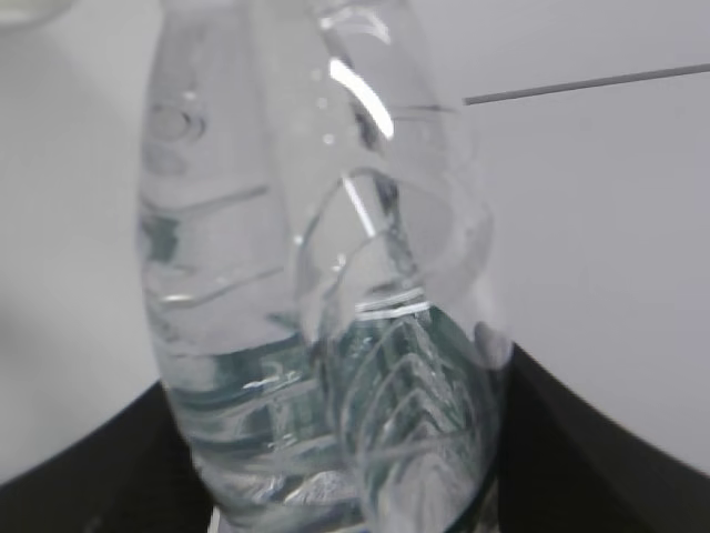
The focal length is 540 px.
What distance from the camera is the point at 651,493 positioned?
0.206ft

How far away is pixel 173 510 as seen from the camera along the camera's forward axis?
8.7 cm

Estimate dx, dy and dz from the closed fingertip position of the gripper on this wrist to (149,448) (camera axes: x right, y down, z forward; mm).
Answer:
(-29, 4, -42)

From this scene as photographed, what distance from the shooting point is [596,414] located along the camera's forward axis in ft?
0.276

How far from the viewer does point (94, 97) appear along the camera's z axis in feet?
0.985

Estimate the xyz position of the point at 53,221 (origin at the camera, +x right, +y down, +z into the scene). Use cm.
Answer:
(-14.5, -1.2, 26.3)

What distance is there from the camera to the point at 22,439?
23.3 cm

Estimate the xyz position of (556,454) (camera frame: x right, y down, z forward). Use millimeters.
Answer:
(27, 29, 76)

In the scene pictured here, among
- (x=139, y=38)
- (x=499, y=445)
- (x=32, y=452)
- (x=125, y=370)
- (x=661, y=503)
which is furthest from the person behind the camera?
(x=139, y=38)

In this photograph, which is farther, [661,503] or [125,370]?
[125,370]

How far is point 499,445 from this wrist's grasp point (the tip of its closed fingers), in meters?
0.035

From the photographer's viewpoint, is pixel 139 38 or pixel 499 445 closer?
pixel 499 445

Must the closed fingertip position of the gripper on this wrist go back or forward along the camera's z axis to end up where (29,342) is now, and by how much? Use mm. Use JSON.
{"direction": "forward", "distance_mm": 120}

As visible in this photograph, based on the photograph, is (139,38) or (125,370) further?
(139,38)

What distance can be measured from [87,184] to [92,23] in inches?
3.68

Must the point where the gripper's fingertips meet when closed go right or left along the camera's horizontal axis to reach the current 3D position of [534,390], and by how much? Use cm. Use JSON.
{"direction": "right", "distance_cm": 3.0}

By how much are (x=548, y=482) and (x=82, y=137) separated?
11.24 inches

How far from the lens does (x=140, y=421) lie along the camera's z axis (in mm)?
85

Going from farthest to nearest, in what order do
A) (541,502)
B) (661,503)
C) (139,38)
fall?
(139,38), (541,502), (661,503)

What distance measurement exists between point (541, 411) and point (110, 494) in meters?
0.061

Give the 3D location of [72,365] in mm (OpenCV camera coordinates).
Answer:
(-137, 58, 265)

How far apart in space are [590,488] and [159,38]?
0.380m

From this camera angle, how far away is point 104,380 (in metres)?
0.285

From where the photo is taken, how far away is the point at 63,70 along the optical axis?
28.0 centimetres

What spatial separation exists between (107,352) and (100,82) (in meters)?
0.149

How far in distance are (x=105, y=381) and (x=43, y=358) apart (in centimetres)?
4.4

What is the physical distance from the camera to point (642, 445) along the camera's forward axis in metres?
0.075
